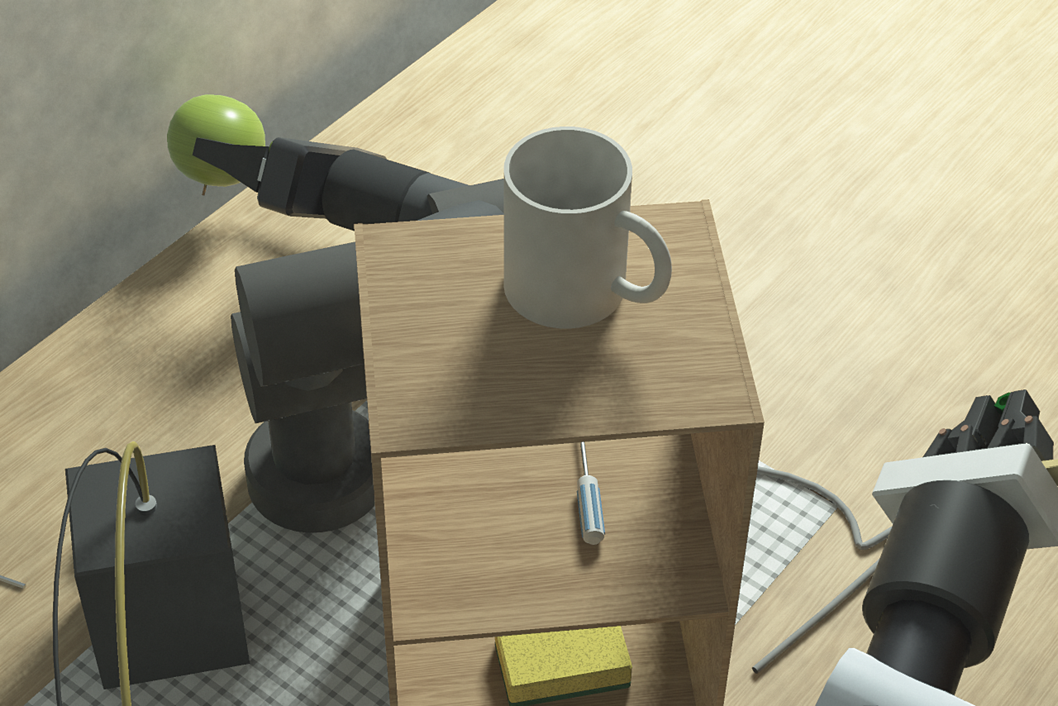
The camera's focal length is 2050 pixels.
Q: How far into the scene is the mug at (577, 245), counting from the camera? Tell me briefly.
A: Looks like 117 cm.
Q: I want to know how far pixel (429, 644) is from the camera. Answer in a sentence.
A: It's roughly 152 cm from the lens.
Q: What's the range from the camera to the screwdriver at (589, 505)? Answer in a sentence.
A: It's 135 cm away.
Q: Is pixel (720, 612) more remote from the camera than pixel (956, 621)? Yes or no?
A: yes
